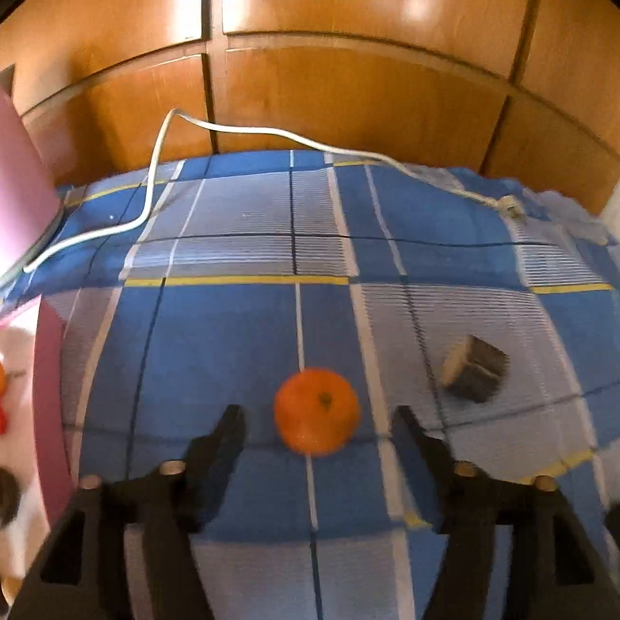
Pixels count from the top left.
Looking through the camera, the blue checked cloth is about 6.4 in away.
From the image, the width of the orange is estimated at 1.4 in.
